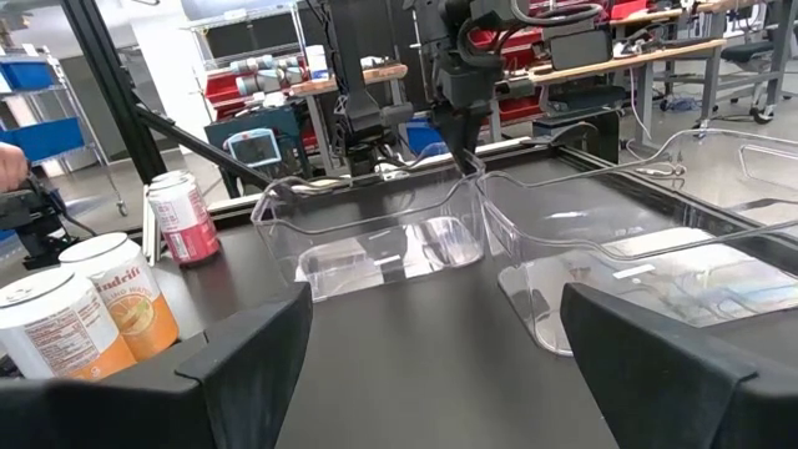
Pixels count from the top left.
Pulled directly away from the camera, would the orange can at 106,257 lead the way ahead of the pink can at 178,206? Answer: No
Suppose you trimmed away the right half of the picture. Would most of the pink can at 178,206 remain? Answer: Yes
